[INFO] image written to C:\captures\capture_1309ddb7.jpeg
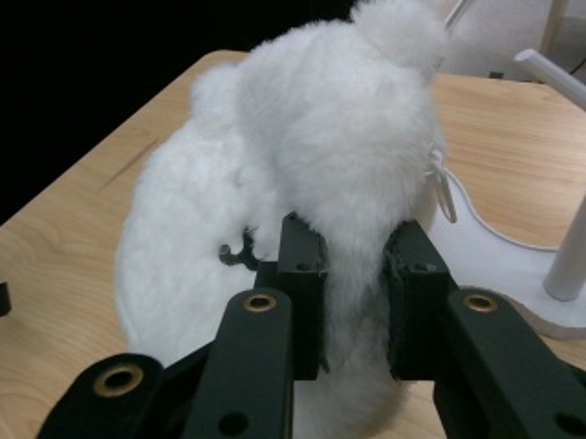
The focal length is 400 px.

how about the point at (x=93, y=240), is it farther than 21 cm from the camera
Yes

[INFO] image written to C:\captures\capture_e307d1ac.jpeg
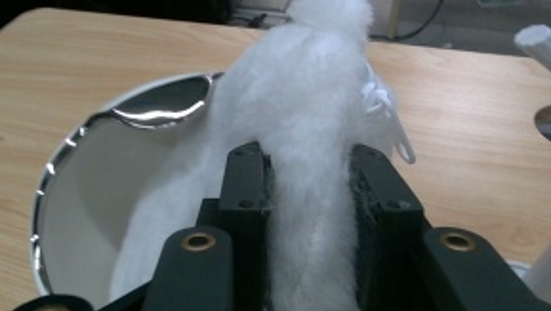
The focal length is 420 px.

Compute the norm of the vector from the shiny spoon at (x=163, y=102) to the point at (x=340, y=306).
The distance of the shiny spoon at (x=163, y=102) from the point at (x=340, y=306) is about 11 cm.

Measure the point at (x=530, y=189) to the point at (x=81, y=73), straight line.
The estimated distance from the point at (x=81, y=73) to the point at (x=530, y=189) is 38 cm.

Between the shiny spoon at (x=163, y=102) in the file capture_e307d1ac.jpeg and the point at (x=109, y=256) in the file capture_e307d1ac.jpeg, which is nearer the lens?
Of the point at (x=109, y=256) in the file capture_e307d1ac.jpeg and the shiny spoon at (x=163, y=102) in the file capture_e307d1ac.jpeg, the shallower in depth is the shiny spoon at (x=163, y=102) in the file capture_e307d1ac.jpeg.

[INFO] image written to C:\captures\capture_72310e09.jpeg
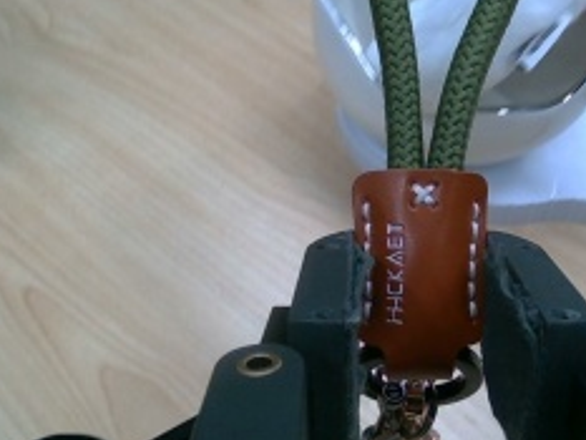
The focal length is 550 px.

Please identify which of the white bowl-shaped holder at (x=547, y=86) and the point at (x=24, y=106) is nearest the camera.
Weighing the white bowl-shaped holder at (x=547, y=86) against the point at (x=24, y=106) for camera distance, the nearer is the white bowl-shaped holder at (x=547, y=86).

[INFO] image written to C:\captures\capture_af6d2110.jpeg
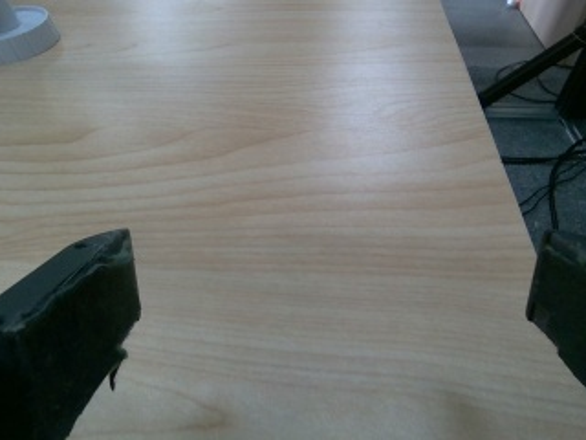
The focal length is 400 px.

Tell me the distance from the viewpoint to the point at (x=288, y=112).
From where the picture was taken, the point at (x=288, y=112) is about 21 cm away.

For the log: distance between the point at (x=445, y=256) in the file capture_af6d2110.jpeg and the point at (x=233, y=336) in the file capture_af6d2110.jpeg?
A straight line from the point at (x=445, y=256) in the file capture_af6d2110.jpeg to the point at (x=233, y=336) in the file capture_af6d2110.jpeg would be 8 cm long.

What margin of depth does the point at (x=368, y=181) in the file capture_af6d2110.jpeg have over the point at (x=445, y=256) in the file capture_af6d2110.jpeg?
The additional distance from the camera to the point at (x=368, y=181) in the file capture_af6d2110.jpeg, beyond the point at (x=445, y=256) in the file capture_af6d2110.jpeg, is 3 cm.

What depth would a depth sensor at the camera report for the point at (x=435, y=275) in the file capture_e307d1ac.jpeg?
The point at (x=435, y=275) in the file capture_e307d1ac.jpeg appears at a camera distance of 7 cm.

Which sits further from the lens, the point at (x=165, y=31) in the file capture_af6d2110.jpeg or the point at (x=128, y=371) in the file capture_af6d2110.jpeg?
Of the point at (x=128, y=371) in the file capture_af6d2110.jpeg and the point at (x=165, y=31) in the file capture_af6d2110.jpeg, the one with the larger depth is the point at (x=165, y=31) in the file capture_af6d2110.jpeg.

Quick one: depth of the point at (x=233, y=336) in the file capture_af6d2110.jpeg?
As far as I can tell, the point at (x=233, y=336) in the file capture_af6d2110.jpeg is 13 cm from the camera.

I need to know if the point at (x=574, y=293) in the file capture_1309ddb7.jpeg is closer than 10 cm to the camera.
No

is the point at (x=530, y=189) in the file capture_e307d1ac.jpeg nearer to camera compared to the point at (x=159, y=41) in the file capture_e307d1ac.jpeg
Yes

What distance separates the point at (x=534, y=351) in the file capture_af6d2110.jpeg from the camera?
The distance from the camera to the point at (x=534, y=351) in the file capture_af6d2110.jpeg is 12 cm.

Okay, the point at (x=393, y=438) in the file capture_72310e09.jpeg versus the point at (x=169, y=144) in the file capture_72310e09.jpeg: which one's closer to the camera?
Comparing how far the point at (x=393, y=438) in the file capture_72310e09.jpeg and the point at (x=169, y=144) in the file capture_72310e09.jpeg are from the camera, the nearer is the point at (x=393, y=438) in the file capture_72310e09.jpeg.

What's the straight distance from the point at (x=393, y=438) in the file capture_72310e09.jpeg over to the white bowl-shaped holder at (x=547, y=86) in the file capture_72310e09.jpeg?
The point at (x=393, y=438) in the file capture_72310e09.jpeg and the white bowl-shaped holder at (x=547, y=86) in the file capture_72310e09.jpeg sit about 17 cm from each other.

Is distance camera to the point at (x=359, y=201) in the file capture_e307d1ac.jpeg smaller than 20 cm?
Yes

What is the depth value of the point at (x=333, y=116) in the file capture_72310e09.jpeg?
The camera is separated from the point at (x=333, y=116) in the file capture_72310e09.jpeg by 32 cm.

